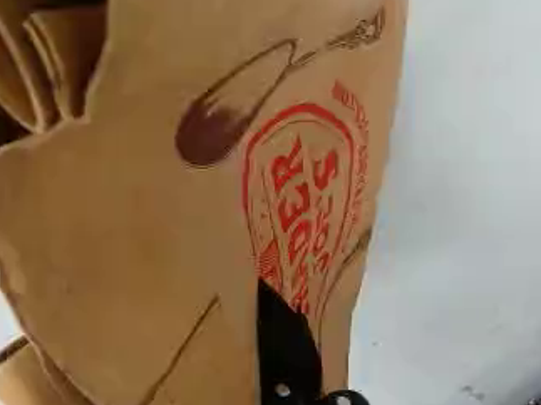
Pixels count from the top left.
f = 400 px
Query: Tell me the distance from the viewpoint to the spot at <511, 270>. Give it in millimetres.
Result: 486
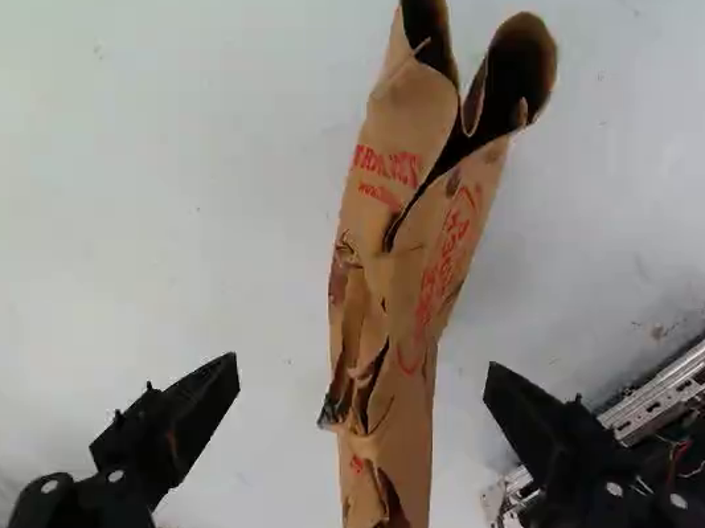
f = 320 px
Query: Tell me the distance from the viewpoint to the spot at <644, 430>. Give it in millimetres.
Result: 438
